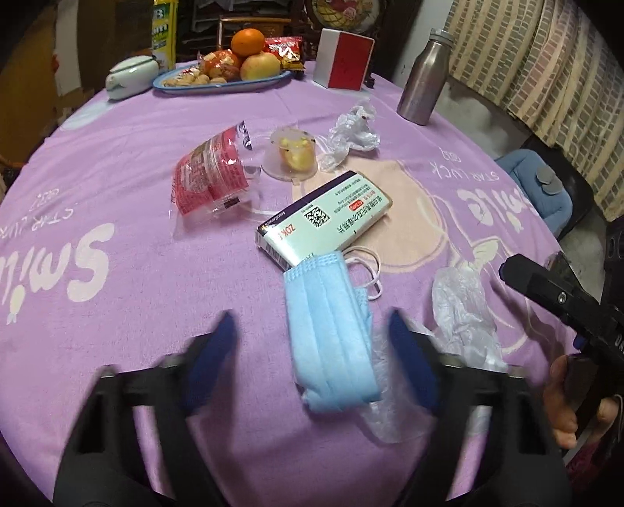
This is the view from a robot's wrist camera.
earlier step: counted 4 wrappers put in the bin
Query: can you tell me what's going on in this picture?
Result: a gripper is reaching over a table with a purple cloth that holds a folded face mask, a small box, plastic wrappers, a plate of fruit and a metal bottle.
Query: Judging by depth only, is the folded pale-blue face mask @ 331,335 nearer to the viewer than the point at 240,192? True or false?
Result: True.
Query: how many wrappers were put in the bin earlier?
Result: 4 wrappers were put in the bin.
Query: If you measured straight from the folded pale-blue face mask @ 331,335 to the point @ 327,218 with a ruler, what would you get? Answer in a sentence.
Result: The folded pale-blue face mask @ 331,335 and the point @ 327,218 are 8.9 cm apart.
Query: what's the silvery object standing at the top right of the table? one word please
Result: bottle
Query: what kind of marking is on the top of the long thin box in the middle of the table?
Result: it has a square qr code printed on it.
